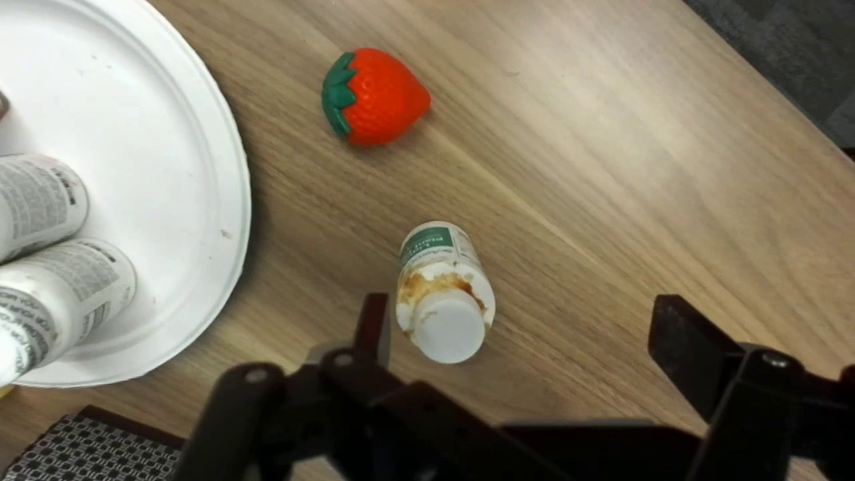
### For my lab report, what is the width of the toy strawberry?
around 4.3 centimetres

### What's the spatial distance between the white bottle seen at (431,258) and the toy strawberry seen at (384,97)?
around 7.2 centimetres

